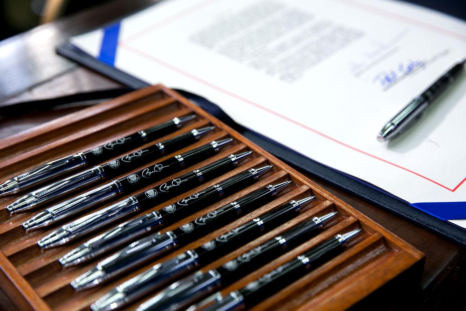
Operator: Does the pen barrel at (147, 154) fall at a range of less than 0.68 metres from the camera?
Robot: Yes
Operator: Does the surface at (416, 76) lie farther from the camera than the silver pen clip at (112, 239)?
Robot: Yes
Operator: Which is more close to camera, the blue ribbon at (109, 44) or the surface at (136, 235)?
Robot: surface at (136, 235)
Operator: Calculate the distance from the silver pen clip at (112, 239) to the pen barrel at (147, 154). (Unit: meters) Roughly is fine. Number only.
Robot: 0.07
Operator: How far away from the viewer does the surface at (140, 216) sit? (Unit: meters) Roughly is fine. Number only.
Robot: 0.39
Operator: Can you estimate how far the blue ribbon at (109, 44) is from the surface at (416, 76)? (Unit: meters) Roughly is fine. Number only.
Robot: 0.25
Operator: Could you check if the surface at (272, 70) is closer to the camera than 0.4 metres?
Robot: No
